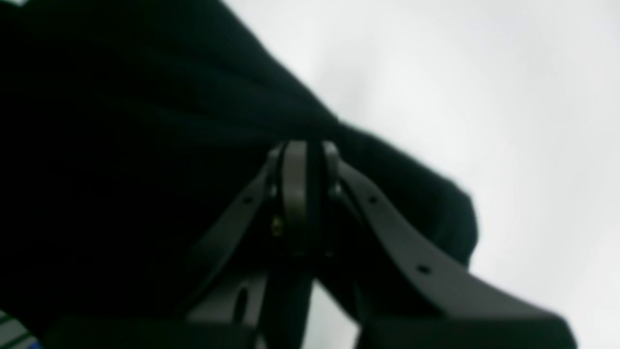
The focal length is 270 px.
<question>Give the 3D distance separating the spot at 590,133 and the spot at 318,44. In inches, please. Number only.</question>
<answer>10.0</answer>
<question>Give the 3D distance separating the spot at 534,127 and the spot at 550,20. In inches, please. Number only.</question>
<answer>4.1</answer>
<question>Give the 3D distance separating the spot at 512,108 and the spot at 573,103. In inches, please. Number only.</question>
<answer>2.5</answer>
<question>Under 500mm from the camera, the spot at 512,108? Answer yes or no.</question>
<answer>yes</answer>
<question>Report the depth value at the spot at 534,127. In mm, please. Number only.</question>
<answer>228</answer>
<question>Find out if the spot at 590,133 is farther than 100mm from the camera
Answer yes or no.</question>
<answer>yes</answer>
